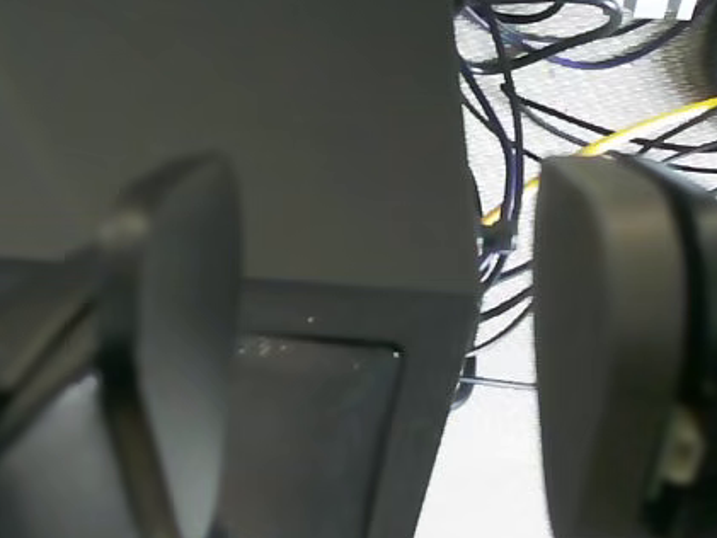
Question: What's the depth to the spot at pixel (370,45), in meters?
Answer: 0.257 m

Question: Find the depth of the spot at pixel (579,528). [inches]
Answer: 3.8 in

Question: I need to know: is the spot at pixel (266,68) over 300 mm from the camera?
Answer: No

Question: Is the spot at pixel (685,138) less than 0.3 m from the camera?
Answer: No

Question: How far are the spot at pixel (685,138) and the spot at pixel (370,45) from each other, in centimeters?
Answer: 50.8 cm

